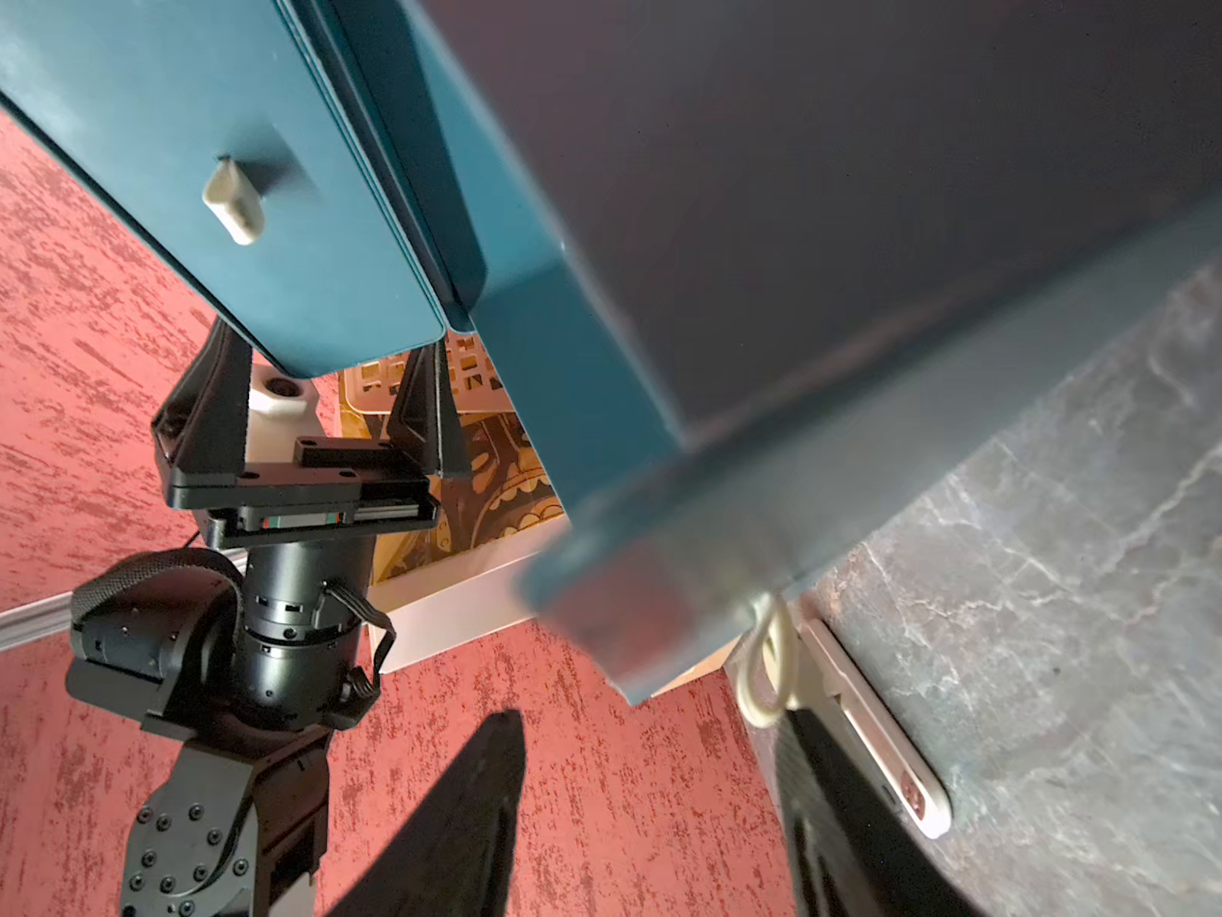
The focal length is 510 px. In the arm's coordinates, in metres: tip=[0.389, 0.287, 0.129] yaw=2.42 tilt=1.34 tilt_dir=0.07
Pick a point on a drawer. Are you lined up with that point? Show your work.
Drawer: pixel (149, 87)
Where the gripper would land if lowered vertically: (1174, 531)
Offset right in the picture ≈ -0.177 m
Offset up in the picture ≈ 0.011 m
Picture right, in the arm's axes = (cos(yaw), sin(yaw)) = (cos(2.42), sin(2.42)) = (-0.751, 0.661)
Picture up, in the arm's axes = (-sin(yaw), cos(yaw)) = (-0.661, -0.751)
Move = offset right * picture right + offset up * picture up = -0.177 * (-0.751, 0.661) + 0.011 * (-0.661, -0.751) = (0.126, -0.125) m
Target = tip + move = (0.389, 0.287) + (0.126, -0.125) = (0.515, 0.162) m
Distance to move = sqrt(0.126^2 + (-0.125)^2) = 0.177 m
Lined up (within 0.02 m)? 0.177 >= 0.02, so no
